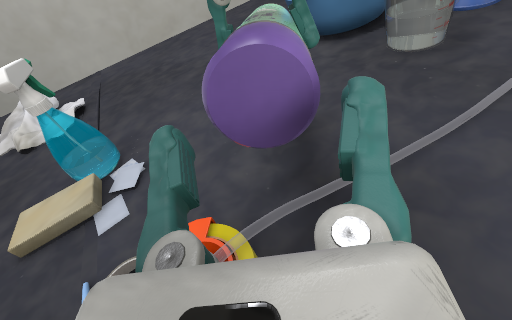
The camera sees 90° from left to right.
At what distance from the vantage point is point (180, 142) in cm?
11.7

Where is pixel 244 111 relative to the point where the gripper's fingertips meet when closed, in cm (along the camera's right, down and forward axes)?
(-0.8, -0.7, 1.6)

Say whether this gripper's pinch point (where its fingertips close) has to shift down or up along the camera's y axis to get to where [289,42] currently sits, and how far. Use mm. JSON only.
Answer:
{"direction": "up", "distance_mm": 37}

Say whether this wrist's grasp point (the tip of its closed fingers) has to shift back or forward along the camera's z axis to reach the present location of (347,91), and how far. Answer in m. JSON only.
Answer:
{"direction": "back", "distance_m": 0.020}

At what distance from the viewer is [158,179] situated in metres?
0.104

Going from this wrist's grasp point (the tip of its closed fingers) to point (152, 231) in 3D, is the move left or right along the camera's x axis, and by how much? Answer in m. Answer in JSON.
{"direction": "left", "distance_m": 0.036}

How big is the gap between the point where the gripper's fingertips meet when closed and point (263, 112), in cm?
1.7

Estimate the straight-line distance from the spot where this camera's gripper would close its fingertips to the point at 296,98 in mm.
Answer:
25

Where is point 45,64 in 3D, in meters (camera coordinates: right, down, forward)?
(-2.049, -0.930, 2.492)

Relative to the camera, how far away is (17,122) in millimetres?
771

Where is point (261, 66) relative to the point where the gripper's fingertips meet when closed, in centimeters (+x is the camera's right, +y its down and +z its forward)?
(0.0, -2.7, 0.2)

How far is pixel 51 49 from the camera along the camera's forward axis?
2455mm

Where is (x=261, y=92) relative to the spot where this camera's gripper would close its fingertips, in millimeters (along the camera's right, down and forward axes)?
(1, -16, 9)

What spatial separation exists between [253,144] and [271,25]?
68 millimetres

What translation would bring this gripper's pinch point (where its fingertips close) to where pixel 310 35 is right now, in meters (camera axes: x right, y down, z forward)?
(0.048, -0.096, 0.115)

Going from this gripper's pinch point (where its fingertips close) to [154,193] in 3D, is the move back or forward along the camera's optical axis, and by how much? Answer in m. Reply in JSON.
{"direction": "back", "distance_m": 0.025}

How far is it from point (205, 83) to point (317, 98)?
0.059 meters

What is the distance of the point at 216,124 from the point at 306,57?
5.8 centimetres

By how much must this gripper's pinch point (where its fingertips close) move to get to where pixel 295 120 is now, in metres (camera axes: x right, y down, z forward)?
(0.019, -0.003, 0.017)

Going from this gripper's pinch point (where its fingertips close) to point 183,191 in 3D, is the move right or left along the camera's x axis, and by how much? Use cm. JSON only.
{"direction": "left", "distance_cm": 3.0}
